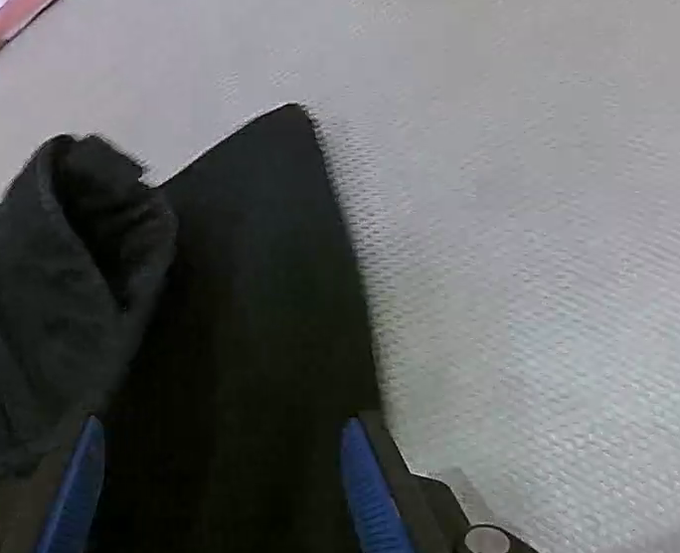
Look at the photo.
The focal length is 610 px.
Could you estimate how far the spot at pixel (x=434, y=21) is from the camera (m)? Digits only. 0.220
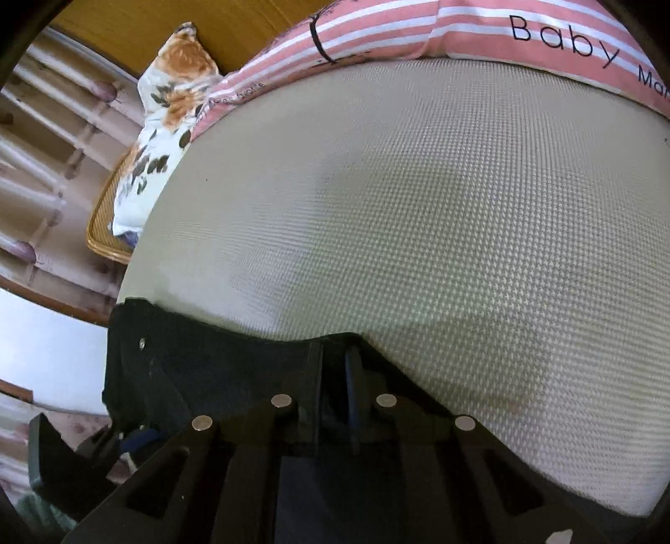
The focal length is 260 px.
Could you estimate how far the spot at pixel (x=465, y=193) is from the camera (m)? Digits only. 0.116
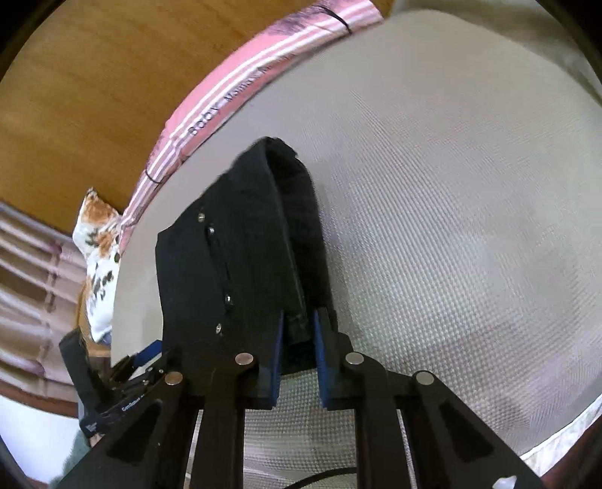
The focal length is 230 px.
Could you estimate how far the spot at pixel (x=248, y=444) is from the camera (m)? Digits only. 0.155
